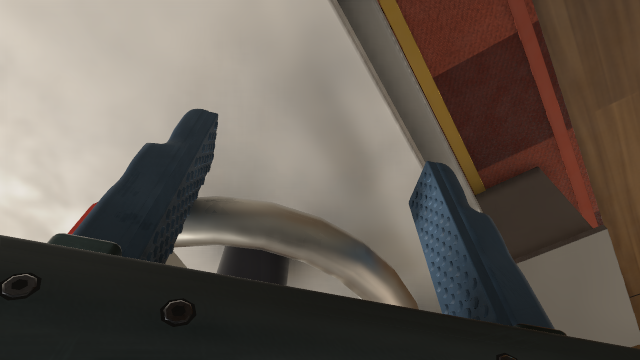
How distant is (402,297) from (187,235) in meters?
0.076

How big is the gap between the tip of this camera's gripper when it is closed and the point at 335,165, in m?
0.043

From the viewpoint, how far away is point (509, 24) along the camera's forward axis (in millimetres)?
855

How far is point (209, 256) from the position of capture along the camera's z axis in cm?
22.6

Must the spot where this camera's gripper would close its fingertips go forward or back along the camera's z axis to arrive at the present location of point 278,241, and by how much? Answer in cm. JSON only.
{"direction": "back", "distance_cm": 2.3}

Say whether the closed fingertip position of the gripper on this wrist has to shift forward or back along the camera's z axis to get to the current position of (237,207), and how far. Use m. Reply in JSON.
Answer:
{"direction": "back", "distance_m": 0.022}

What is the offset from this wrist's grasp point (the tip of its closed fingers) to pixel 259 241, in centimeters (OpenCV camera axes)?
(-1.9, 2.7, -2.3)

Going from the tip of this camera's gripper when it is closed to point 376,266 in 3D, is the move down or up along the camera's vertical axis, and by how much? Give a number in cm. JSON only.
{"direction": "down", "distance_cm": 3.6}

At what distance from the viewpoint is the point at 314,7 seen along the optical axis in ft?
0.521

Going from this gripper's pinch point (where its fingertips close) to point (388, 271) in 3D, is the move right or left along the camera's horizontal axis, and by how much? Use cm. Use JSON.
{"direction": "right", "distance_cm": 2.4}

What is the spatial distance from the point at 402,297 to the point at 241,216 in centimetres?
6.4

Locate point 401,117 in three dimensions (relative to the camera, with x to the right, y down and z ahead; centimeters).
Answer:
(4.1, -3.2, 20.9)

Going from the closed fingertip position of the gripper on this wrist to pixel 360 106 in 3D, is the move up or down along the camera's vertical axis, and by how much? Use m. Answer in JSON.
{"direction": "up", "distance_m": 0.025}

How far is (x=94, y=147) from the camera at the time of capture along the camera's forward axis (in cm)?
19.2

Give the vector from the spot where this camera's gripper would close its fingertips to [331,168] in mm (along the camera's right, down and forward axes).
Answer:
(6, 2, 44)

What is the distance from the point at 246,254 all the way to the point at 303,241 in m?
0.076

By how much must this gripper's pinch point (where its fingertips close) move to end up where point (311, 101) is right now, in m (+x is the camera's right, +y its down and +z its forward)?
(-0.003, -0.027, 0.026)

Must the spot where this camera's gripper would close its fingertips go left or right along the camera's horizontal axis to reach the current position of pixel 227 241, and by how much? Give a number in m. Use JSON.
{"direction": "left", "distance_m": 0.029}

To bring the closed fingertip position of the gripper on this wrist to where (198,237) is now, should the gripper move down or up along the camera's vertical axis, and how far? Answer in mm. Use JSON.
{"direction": "down", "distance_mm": 25}

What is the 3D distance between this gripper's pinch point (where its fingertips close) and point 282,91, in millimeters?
42
